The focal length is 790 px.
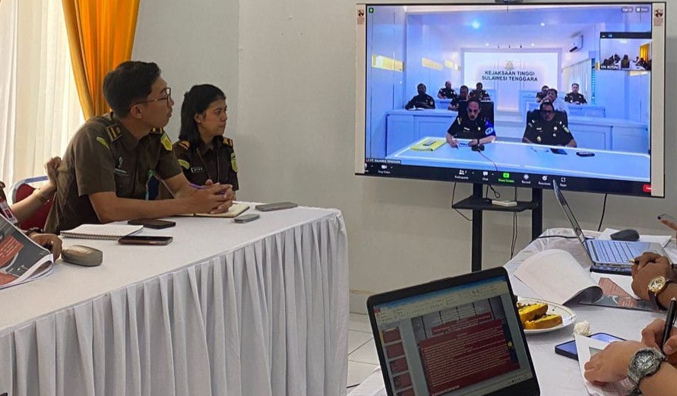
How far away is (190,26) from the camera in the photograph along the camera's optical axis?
15.2 ft

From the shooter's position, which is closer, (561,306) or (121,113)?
(561,306)

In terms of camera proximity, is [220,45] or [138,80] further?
[220,45]

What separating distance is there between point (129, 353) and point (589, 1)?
2724 millimetres

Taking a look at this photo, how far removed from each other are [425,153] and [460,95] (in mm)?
365

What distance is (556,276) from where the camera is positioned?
197 centimetres

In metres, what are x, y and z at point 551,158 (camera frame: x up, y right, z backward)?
(0.20, 1.06, -3.83)

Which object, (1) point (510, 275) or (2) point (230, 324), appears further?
(2) point (230, 324)

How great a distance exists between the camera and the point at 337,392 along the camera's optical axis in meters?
3.26

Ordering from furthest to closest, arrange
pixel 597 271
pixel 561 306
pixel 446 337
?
pixel 597 271, pixel 561 306, pixel 446 337

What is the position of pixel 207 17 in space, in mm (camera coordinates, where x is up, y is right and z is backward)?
(1073, -768, -4729)

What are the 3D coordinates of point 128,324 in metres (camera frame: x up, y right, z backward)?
(-0.34, -0.56, -2.23)

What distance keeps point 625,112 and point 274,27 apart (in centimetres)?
222

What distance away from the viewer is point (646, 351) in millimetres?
1334

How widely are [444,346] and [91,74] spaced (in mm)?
3103

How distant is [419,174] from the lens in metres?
4.15

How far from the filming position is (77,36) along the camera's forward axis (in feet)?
12.7

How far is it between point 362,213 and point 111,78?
1773mm

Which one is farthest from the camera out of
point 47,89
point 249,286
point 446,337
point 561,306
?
point 47,89

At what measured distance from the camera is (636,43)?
11.7 ft

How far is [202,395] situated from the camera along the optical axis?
8.11 feet

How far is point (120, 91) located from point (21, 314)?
1523mm

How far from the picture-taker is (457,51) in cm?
403
